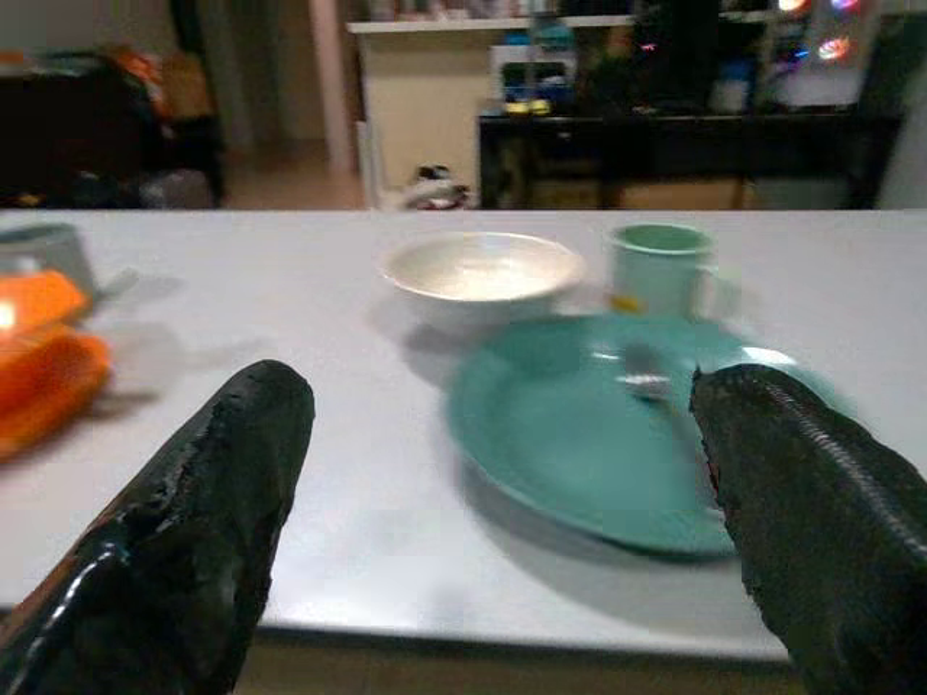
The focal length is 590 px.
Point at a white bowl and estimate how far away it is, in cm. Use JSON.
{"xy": [468, 283], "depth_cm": 49.9}
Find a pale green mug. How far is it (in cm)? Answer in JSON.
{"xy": [664, 275], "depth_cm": 42.5}
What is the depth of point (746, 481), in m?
0.09
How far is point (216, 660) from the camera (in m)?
0.07
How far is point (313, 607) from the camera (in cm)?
25.0
